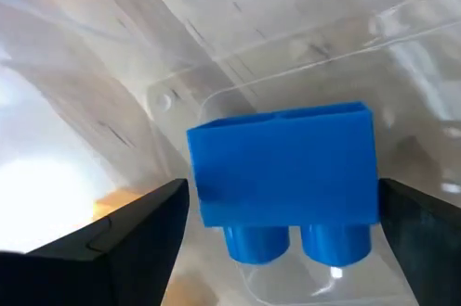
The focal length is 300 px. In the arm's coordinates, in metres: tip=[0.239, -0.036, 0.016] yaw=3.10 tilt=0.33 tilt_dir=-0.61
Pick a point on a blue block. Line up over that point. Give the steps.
Blue block: at (282, 176)
Where the gripper would land: (286, 194)
Gap right in the image ≈ 0.001 m
Gap up in the image ≈ 0.010 m
Image right, in the arm's axes = (cos(yaw), sin(yaw)) = (cos(3.10), sin(3.10)) = (-0.999, 0.042)
Image up, in the arm's axes = (-sin(yaw), cos(yaw)) = (-0.042, -0.999)
Move = gap right × image right + gap up × image up = 0.001 × (-0.999, 0.042) + 0.010 × (-0.042, -0.999) = (-0.001, -0.010) m
New position = tip + move = (0.239, -0.036) + (-0.001, -0.010) = (0.238, -0.046) m
Length of the move = √((-0.001)² + (-0.010)²) = 0.010 m
Lined up before moving (within 0.02 m)? 0.010 < 0.02, so yes
